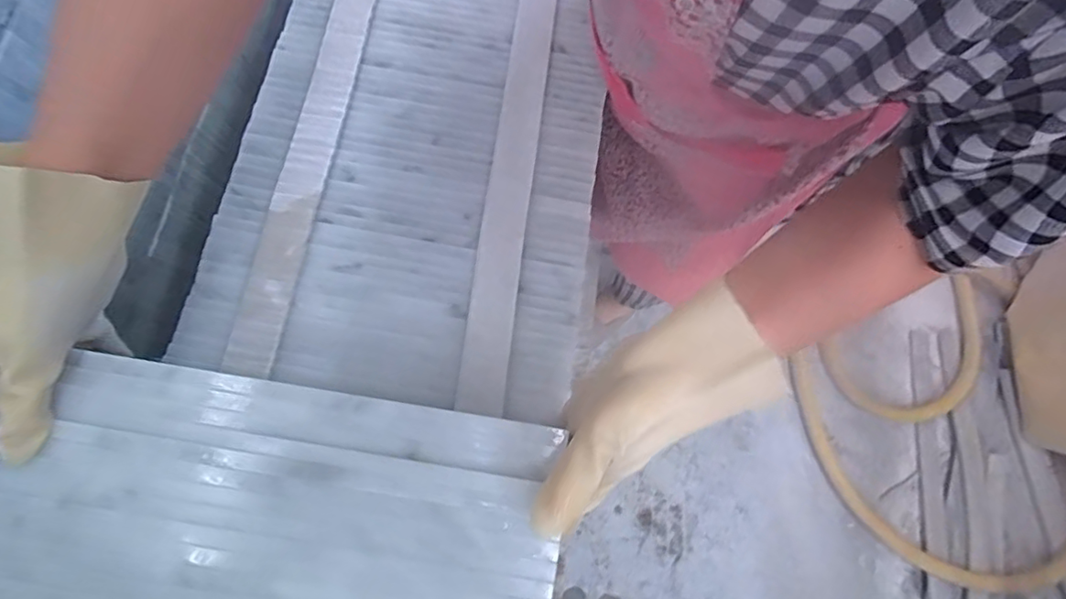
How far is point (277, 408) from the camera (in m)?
0.305
